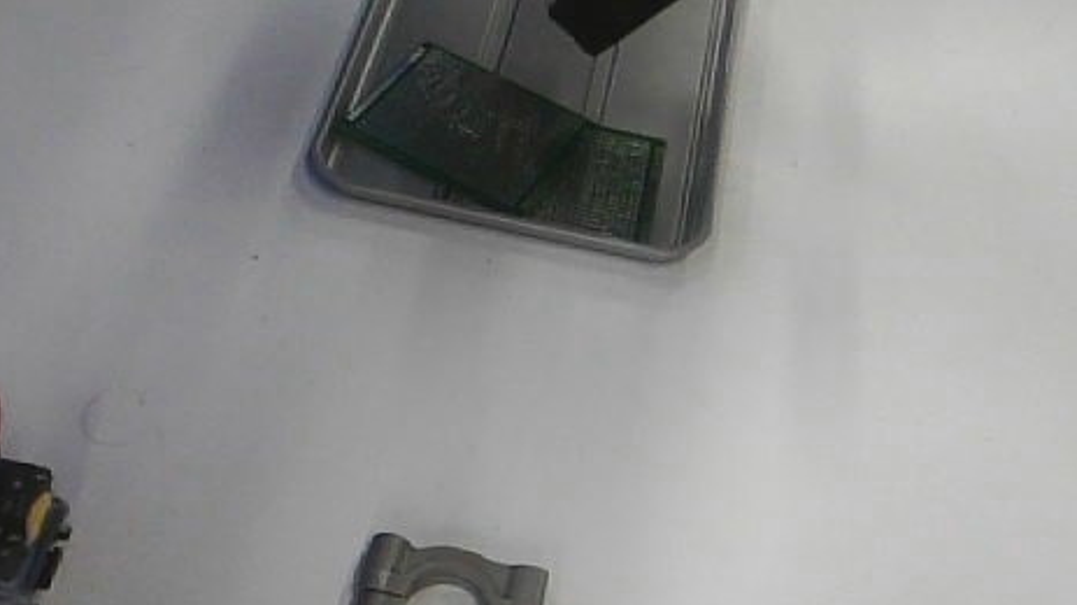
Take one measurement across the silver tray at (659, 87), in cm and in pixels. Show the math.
Physical size ~ 15.0 cm
Edge pixels: (339, 70), (722, 120)
Size in the image = sqrt((722 - 339)**2 + (120 - 70)**2) = 386 px
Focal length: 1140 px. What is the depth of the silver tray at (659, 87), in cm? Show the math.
Distance from the camera = focal length * physical size / size in the image = 1140 * 15.0 / 386 = 44.3 cm
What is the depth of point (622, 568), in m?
0.349
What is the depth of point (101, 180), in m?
0.404
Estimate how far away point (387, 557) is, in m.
0.329
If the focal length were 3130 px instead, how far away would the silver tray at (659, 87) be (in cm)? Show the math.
Distance from the camera = focal length * physical size / size in the image = 3130 * 15.0 / 386 = 121.6 cm
